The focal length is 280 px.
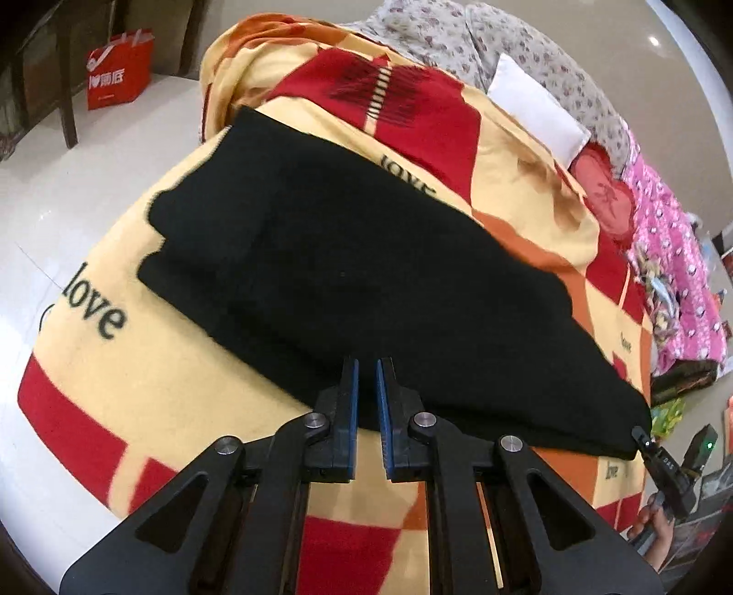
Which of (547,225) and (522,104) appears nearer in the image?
(547,225)

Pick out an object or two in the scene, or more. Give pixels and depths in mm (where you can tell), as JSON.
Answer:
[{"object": "red shopping bag", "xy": [117, 76]}, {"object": "white pillow", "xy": [538, 112], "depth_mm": 581}]

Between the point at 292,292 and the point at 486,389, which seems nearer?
the point at 292,292

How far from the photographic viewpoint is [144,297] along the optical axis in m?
0.112

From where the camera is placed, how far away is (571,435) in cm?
16.9

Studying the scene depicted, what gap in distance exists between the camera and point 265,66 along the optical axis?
0.284 m

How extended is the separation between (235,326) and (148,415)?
6.2cm

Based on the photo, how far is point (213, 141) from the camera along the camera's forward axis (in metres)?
0.174

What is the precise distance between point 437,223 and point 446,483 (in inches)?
5.39

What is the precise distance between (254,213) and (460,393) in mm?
141

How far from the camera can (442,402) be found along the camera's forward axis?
0.136m

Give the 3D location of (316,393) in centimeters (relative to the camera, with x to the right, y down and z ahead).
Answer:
(-2.2, 4.4, 12.5)

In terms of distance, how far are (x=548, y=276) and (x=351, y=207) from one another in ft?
0.626

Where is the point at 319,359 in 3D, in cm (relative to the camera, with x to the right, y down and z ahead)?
(-2.0, 2.7, 12.5)

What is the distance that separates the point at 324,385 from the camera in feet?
0.415

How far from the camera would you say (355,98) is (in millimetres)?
261

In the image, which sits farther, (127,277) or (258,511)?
(127,277)

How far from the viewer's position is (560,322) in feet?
0.626
